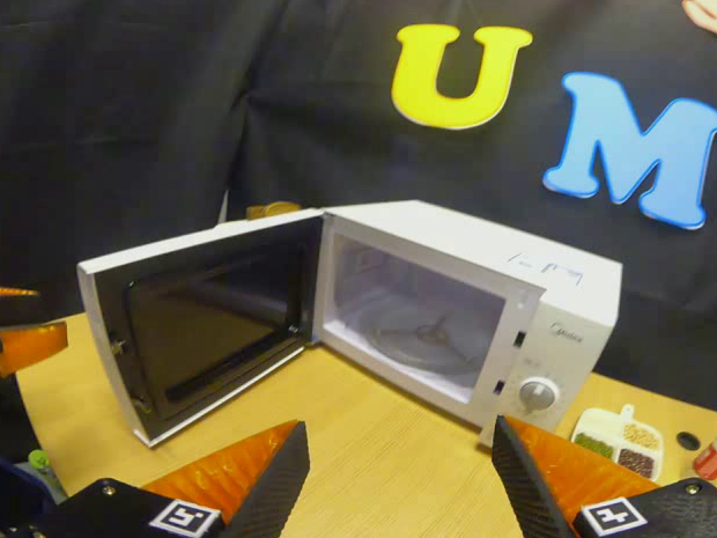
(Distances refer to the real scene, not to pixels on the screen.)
Going straight from point (414,0) to point (234,295) covers 90.0 centimeters.
Going straight from point (243,430) to point (665,300) covers 77.8 centimeters.
Going straight from point (221,419) to point (146,122) covers 121.2 centimeters.
The camera sees point (234,295) at a depth of 40.0 centimeters.
Between point (221,419) and point (445,487), the lens is nearest to point (445,487).
Between point (146,122) and point (414,0), the more distant from the lens is point (146,122).
The depth of point (665,300) is 54.7 centimeters.
From the lens, point (243,430) is about 38.4 centimeters away.
